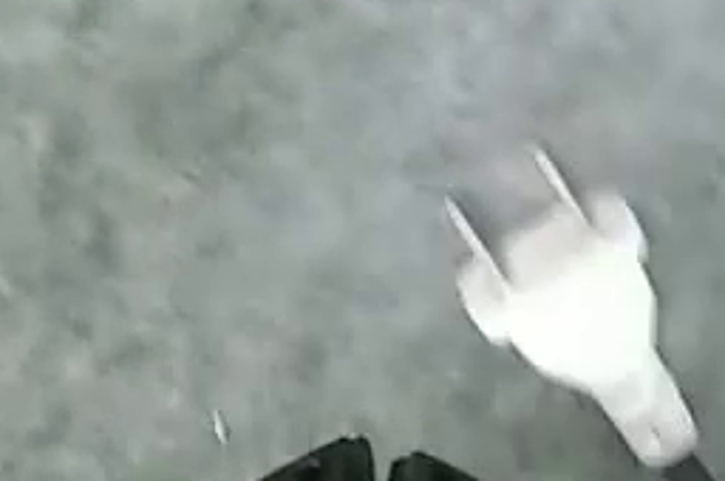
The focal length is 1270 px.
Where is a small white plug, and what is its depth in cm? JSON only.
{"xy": [553, 287], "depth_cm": 17.3}
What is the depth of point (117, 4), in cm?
15.0
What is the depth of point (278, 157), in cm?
16.1
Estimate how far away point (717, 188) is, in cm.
17.1
